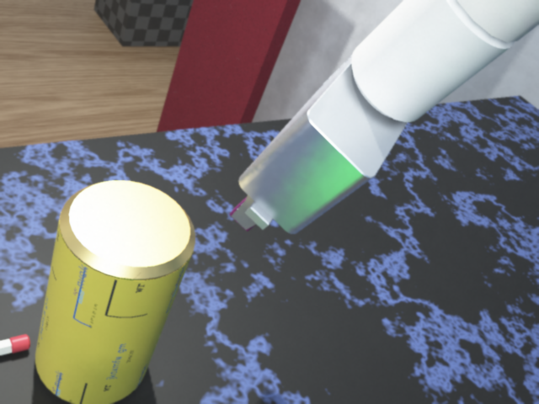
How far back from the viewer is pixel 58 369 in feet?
1.041

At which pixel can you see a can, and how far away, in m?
[110,289], 0.270 m

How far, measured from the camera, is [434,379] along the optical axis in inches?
17.62

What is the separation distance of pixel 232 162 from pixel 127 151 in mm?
99

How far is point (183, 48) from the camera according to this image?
4.817 ft

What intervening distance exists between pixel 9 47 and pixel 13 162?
1763mm

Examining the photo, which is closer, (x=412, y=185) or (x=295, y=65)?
(x=412, y=185)

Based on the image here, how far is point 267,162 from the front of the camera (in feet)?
0.806

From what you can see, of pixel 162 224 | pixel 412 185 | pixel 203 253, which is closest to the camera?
pixel 162 224

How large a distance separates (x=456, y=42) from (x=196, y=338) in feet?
0.870

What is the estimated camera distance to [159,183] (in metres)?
0.503

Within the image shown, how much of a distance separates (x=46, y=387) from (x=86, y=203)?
0.399ft

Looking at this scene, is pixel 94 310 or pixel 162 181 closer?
pixel 94 310

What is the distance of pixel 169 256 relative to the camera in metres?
0.279

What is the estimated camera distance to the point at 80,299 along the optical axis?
0.278 m

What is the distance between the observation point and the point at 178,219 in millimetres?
299

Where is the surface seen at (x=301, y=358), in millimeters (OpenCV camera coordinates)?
(22, 111, 417)

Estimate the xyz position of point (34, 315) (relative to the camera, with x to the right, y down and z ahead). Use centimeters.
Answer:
(-14.8, 7.1, 37.0)
